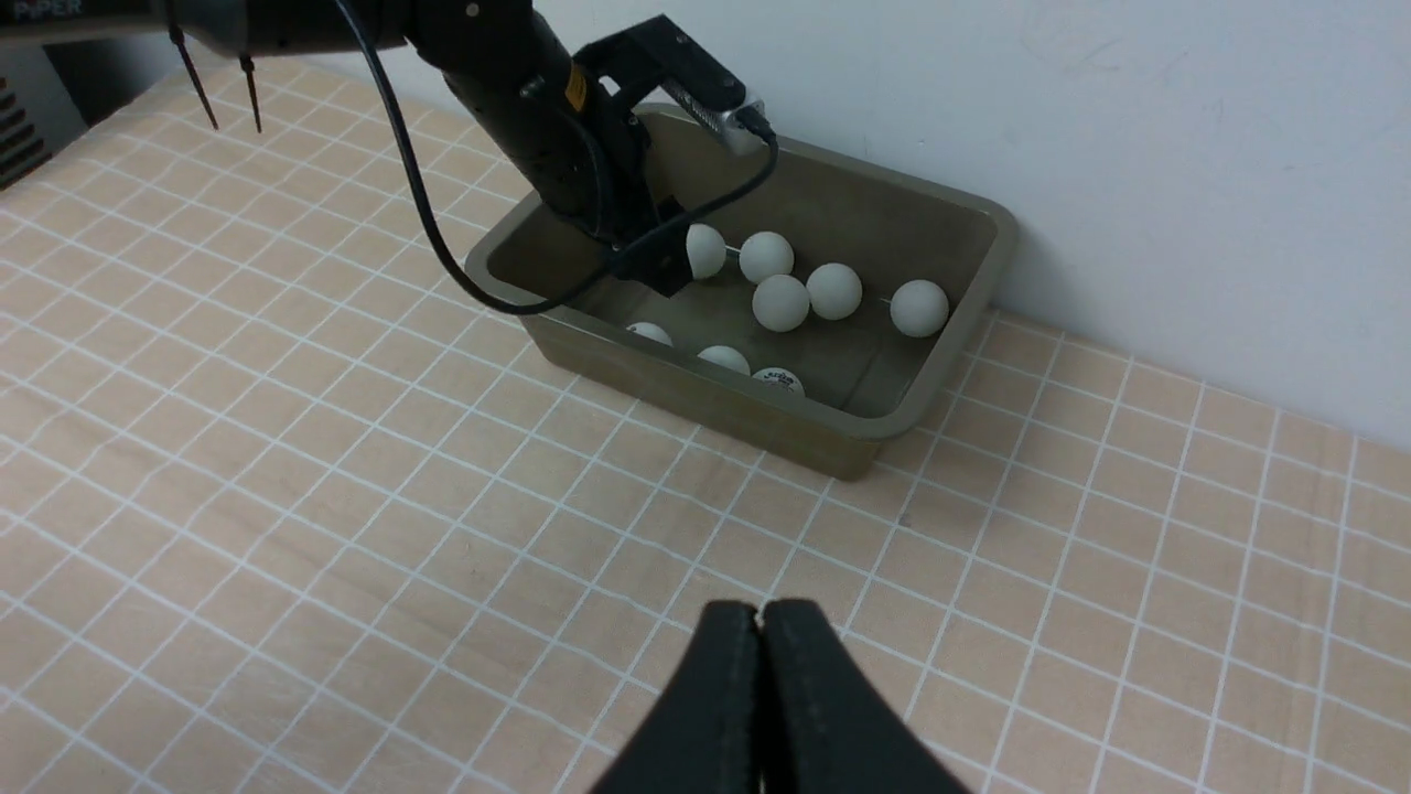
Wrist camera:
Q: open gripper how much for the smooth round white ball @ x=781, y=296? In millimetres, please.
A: Approximately 40 mm.
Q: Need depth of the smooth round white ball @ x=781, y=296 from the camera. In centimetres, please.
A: Approximately 69.4 cm.
